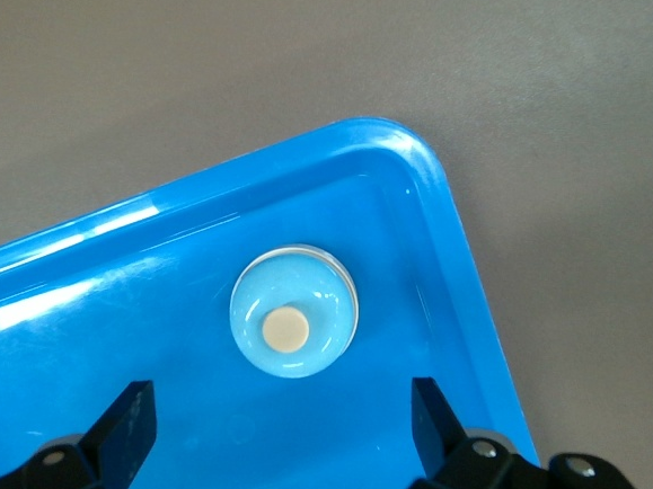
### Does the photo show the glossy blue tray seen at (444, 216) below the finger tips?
no

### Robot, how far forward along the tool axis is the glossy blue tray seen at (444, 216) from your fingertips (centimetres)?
3.4 cm

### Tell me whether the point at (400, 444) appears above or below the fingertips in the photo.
below

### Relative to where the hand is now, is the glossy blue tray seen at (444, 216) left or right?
right

